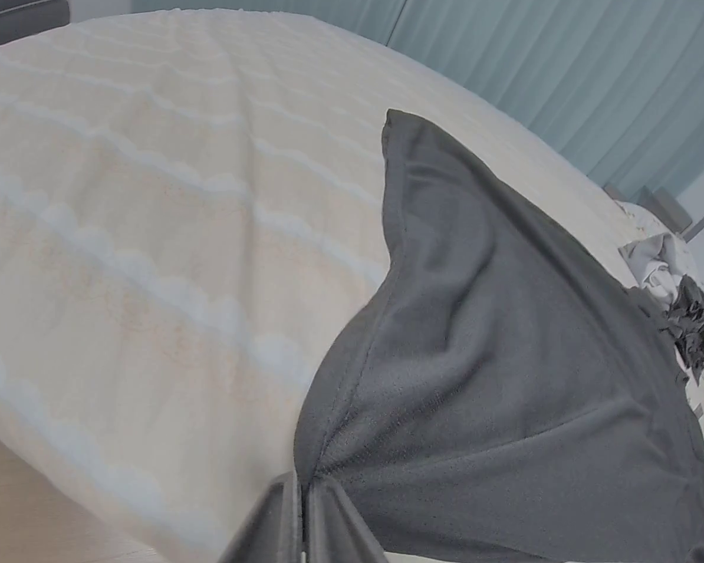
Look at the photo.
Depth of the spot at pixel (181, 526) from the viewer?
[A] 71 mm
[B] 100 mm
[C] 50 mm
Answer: A
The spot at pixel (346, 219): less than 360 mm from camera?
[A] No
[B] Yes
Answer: B
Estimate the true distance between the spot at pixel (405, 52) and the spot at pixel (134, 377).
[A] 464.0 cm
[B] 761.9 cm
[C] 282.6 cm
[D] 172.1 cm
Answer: D
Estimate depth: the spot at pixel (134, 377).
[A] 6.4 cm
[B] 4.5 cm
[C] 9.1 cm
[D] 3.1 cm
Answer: C
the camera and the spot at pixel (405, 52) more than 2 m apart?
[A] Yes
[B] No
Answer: B
